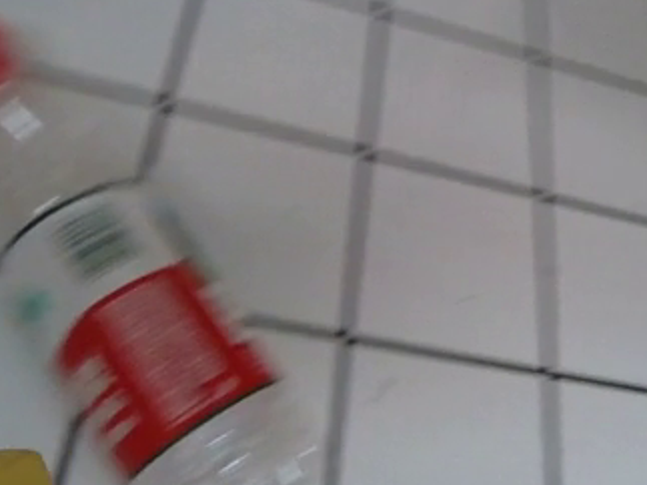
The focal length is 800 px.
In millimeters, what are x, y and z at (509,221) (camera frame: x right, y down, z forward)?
(97, -11, 403)

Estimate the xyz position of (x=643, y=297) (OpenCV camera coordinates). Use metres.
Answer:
(0.168, 0.029, 0.401)

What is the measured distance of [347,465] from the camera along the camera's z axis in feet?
1.076

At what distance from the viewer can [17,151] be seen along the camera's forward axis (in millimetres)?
358

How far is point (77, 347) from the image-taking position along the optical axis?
0.894 ft

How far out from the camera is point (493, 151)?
1.384 feet

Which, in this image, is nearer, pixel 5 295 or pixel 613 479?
pixel 5 295

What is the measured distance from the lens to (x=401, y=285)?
0.371 meters

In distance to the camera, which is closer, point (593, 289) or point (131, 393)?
point (131, 393)

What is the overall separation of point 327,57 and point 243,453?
0.229m

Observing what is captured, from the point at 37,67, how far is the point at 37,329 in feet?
0.491

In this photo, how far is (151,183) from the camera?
36.5cm

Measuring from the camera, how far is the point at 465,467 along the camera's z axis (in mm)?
338

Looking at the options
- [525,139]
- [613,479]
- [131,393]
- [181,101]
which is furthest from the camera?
[525,139]

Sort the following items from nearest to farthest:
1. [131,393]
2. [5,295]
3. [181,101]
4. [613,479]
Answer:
1. [131,393]
2. [5,295]
3. [613,479]
4. [181,101]

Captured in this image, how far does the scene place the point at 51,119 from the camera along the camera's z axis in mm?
369

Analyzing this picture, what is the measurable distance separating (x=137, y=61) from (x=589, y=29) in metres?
0.280

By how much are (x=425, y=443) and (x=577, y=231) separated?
148 millimetres

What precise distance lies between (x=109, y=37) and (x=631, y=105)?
0.301 metres

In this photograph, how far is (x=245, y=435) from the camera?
0.271 meters

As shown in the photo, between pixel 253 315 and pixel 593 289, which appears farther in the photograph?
pixel 593 289

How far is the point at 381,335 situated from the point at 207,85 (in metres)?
0.150

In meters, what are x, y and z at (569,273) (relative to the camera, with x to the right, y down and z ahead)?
(0.127, 0.016, 0.396)
